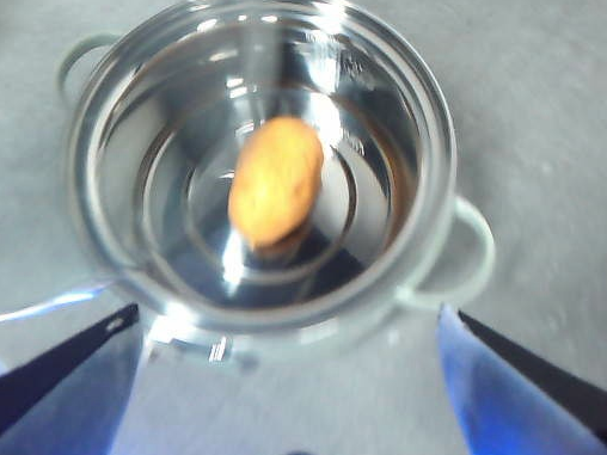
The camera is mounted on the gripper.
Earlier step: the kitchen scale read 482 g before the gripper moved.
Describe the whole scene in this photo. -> A shiny metal pot with two side handles sits on a grey surface, with a single orange-yellow, potato-shaped item inside it. Two blue and black gripper fingers reach in from the lower corners. The image is slightly blurry, with bright reflections on the metal.
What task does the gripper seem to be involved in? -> It seems to be putting a potato-like item into a metal pot or taking it out.
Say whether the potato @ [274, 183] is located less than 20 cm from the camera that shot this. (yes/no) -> no
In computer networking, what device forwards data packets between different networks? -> A router
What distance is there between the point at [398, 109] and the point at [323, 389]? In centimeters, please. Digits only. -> 21.6
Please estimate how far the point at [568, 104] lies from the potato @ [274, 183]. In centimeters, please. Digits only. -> 28.8
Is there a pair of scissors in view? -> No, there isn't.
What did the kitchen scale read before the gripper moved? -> 482 g
